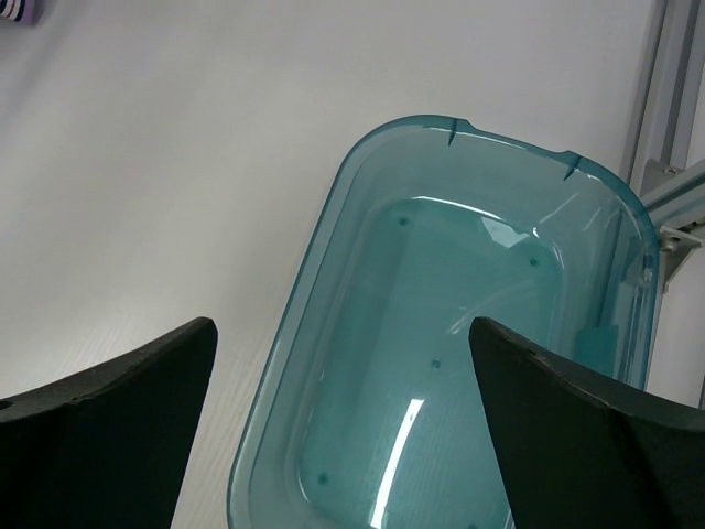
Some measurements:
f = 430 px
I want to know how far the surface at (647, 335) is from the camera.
31.0 cm
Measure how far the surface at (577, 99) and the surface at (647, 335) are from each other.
26.6 cm
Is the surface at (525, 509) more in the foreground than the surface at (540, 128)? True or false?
True
